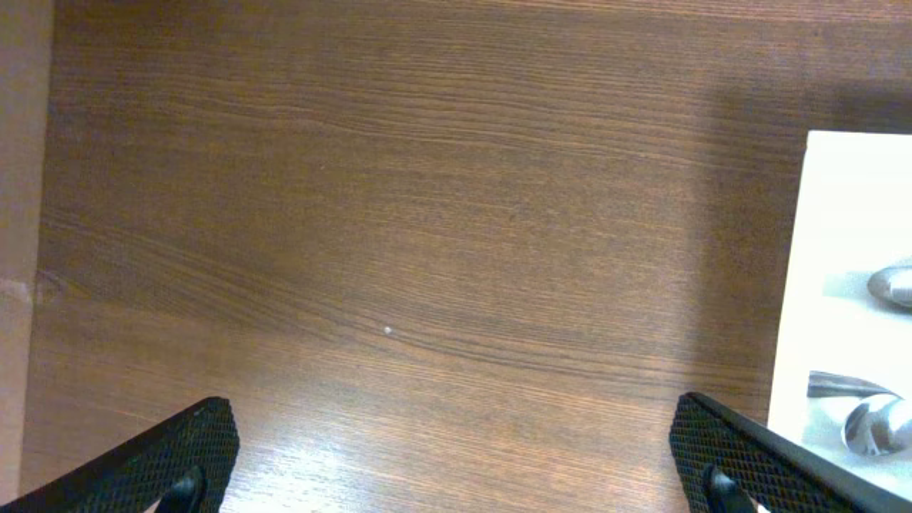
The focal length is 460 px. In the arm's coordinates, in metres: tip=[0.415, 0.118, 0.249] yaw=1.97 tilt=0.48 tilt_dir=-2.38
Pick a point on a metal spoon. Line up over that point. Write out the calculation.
Metal spoon: at (878, 422)
Spot straight below the gripper: (519, 301)
Gap right in the image ≈ 0.237 m
Gap up in the image ≈ -0.074 m
Image right, in the arm's axes = (cos(yaw), sin(yaw)) = (cos(1.97), sin(1.97)) = (-0.389, 0.921)
Image up, in the arm's axes = (-sin(yaw), cos(yaw)) = (-0.921, -0.389)
Move = gap right · image right + gap up · image up = 0.237 · (-0.389, 0.921) + (-0.074) · (-0.921, -0.389) = (-0.024, 0.247) m
New position = tip + move = (0.415, 0.118) + (-0.024, 0.247) = (0.391, 0.365) m
Length of the move = √((-0.024)² + 0.247²) = 0.248 m
Lined up before the move (within 0.02 m)? 0.248 ≥ 0.02, so no
